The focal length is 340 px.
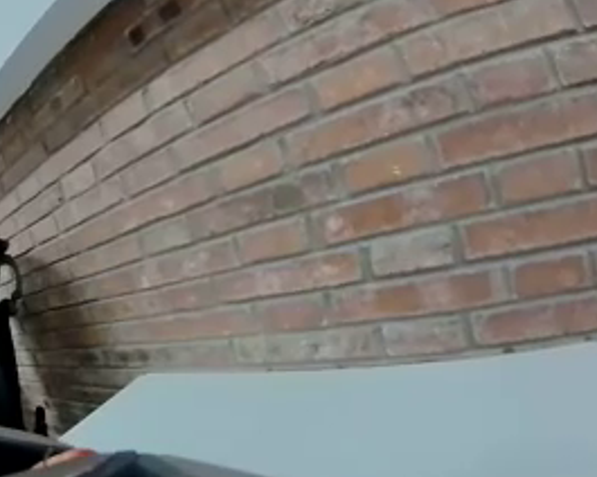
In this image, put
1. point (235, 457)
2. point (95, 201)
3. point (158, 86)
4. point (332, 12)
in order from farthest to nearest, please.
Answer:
point (95, 201) → point (158, 86) → point (332, 12) → point (235, 457)

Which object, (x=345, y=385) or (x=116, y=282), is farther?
(x=116, y=282)

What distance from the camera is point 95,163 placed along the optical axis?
57.0 centimetres

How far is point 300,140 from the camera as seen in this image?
0.482m

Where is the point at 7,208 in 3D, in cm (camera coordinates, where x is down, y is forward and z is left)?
(-10.8, 66.3, 72.2)

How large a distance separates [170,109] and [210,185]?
14.3cm

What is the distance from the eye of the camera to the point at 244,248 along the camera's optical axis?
1.743ft

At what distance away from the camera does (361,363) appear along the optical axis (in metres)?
0.518

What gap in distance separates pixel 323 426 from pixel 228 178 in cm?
37.0

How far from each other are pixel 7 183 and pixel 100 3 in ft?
1.718

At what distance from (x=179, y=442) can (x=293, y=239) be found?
0.336 meters

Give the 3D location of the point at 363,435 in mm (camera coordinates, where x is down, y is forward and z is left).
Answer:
(220, 375, -88)

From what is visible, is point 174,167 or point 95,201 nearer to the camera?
point 174,167

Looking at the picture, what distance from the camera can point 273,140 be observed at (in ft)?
1.615

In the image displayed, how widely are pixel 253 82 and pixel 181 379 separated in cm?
53.0

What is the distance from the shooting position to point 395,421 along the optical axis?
0.386 metres

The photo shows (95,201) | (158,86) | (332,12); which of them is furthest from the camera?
(95,201)

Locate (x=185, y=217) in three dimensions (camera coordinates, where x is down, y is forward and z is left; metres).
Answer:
(-0.039, 0.547, 0.181)

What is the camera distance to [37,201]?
2.073 feet

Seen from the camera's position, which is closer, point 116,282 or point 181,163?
point 181,163

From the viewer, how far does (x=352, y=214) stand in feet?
1.593

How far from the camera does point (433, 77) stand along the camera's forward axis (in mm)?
429

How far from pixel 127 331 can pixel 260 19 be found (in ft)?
2.029
